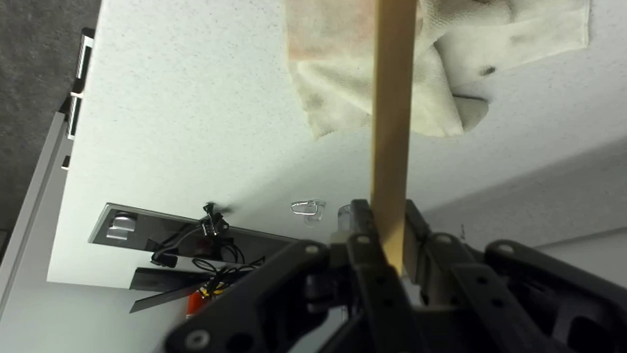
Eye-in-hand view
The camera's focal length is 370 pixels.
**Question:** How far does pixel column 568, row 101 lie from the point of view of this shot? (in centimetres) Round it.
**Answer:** 42 centimetres

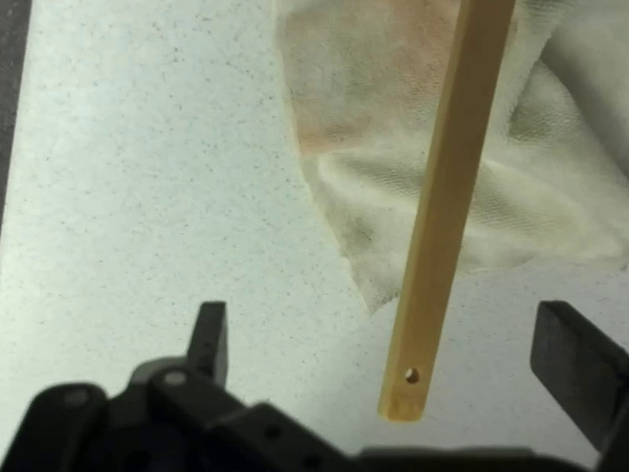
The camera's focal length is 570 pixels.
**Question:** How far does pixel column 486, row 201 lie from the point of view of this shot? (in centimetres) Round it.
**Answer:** 33 centimetres

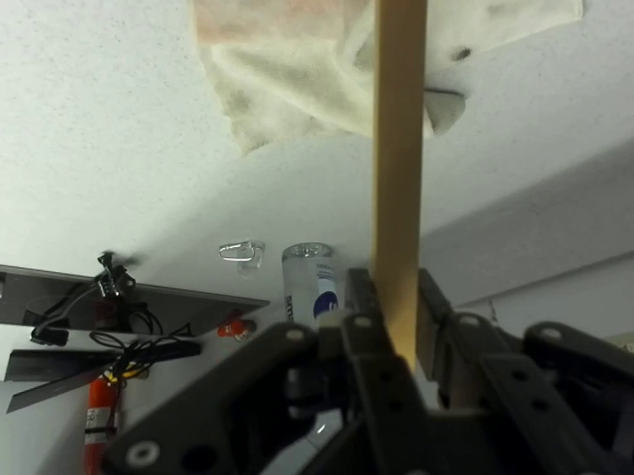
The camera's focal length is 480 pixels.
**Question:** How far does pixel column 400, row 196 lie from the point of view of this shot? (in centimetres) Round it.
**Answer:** 14 centimetres

